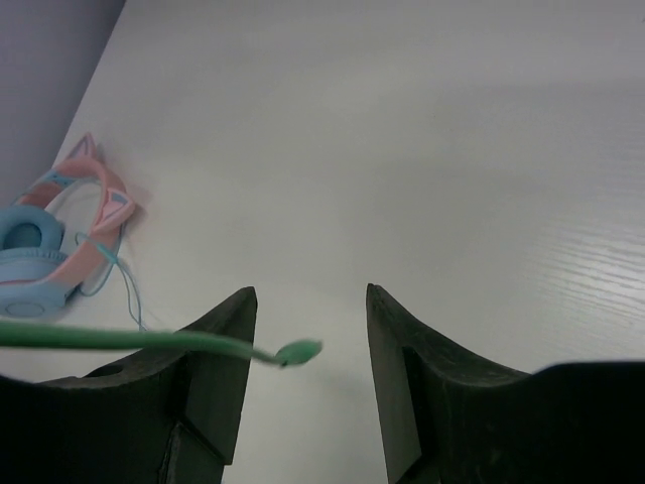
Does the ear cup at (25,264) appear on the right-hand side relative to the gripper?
no
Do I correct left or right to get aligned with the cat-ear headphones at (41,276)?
left
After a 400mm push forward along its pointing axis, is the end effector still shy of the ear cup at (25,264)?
no
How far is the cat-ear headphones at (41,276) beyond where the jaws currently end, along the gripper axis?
approx. 149mm
